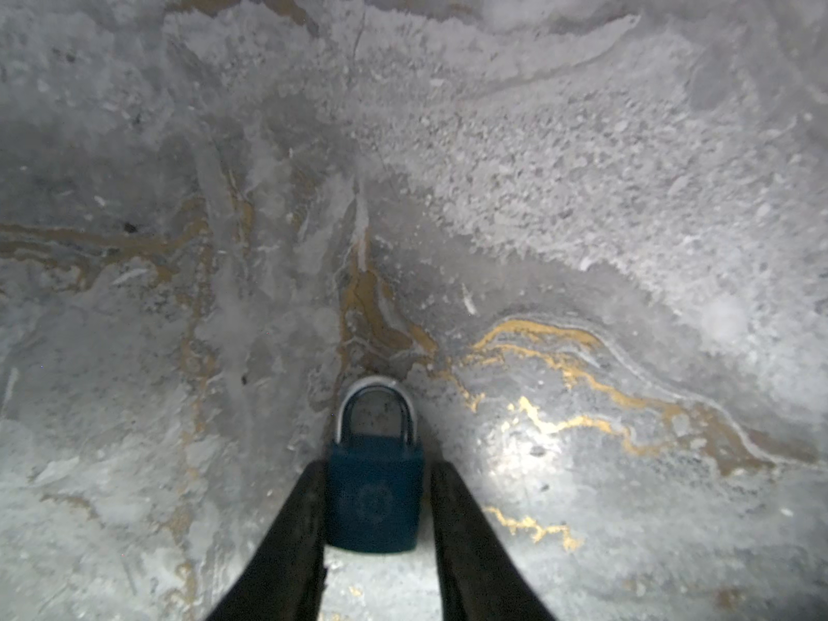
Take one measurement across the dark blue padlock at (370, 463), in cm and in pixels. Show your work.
Physical size ≈ 2.4 cm
Edge pixels: (329, 461), (423, 467)
Size in the image = √((423 − 329)² + (467 − 461)²) = 94 px
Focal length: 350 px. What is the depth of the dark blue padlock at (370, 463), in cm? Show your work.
Depth = focal length × physical size ÷ size in the image = 350 × 2.4 ÷ 94 = 8.9 cm
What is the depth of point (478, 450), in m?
0.096
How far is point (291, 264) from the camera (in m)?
0.093
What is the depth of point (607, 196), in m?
0.089
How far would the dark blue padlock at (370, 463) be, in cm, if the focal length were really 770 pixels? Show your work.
Depth = focal length × physical size ÷ size in the image = 770 × 2.4 ÷ 94 = 19.7 cm
